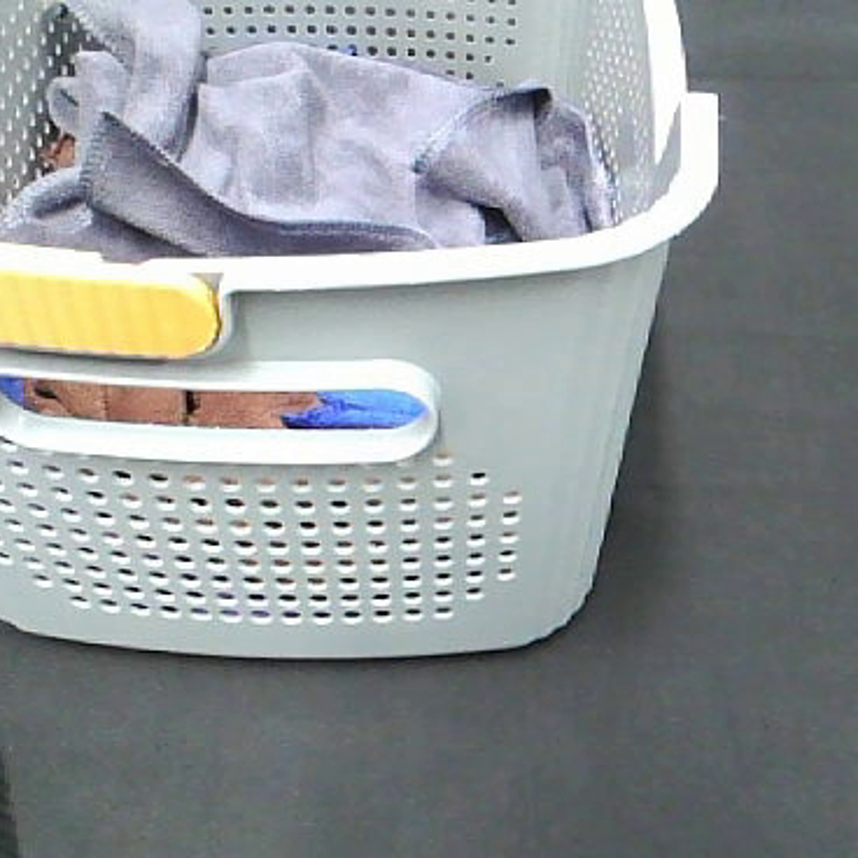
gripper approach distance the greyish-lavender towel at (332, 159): 41.9 cm.
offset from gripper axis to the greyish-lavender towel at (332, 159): Left: 5.0 cm; up: 3.7 cm.
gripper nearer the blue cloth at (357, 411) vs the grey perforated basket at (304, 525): The grey perforated basket.
